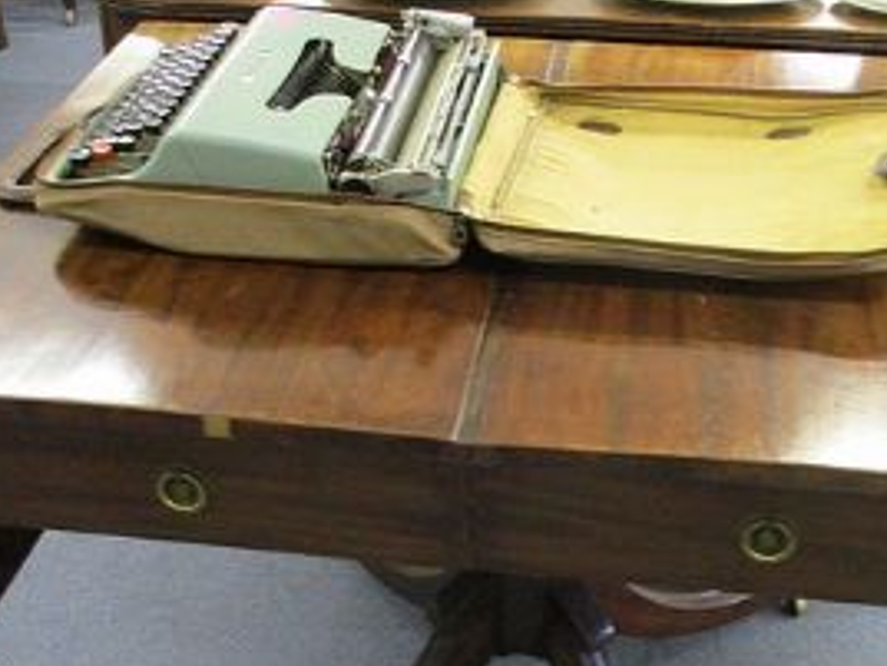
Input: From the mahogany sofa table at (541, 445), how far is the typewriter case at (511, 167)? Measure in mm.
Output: Roughly 296 millimeters
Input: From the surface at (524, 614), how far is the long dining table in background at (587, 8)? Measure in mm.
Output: Roughly 623 millimeters
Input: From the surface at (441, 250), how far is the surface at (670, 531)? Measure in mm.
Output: Roughly 277 millimeters
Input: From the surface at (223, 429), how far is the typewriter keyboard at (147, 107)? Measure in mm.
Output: Roughly 342 millimeters
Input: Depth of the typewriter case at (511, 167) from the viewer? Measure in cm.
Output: Roughly 135.6 centimeters
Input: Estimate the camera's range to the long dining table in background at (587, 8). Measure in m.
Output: Roughly 1.769 meters
